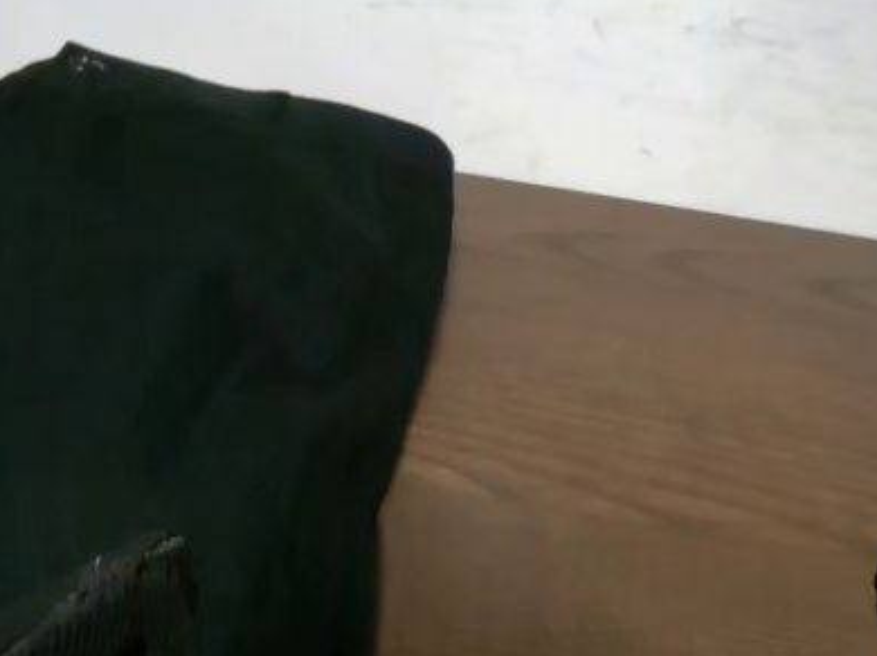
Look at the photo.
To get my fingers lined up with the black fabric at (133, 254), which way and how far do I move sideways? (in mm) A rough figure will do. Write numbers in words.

Left: one hundred seventy-one millimetres

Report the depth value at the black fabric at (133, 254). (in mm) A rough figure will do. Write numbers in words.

Three hundred four millimetres

